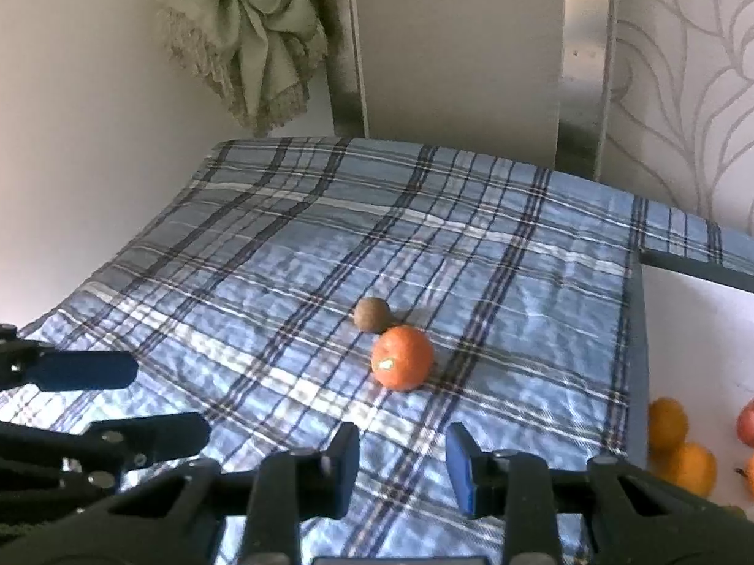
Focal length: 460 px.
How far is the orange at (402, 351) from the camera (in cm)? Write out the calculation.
True span: about 3.9 cm
Edge pixels: (402, 325), (402, 390)
Apparent span = 390 - 325 = 65 px
Depth = focal length * true span / apparent span = 460 * 3.9 / 65 = 27.6 cm
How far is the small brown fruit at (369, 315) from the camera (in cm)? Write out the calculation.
True span: about 2.7 cm
Edge pixels: (353, 315), (392, 315)
Apparent span = 392 - 353 = 39 px
Depth = focal length * true span / apparent span = 460 * 2.7 / 39 = 31.8 cm
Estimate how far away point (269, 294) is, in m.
0.363
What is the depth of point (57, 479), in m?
0.090
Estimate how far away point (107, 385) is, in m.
0.189
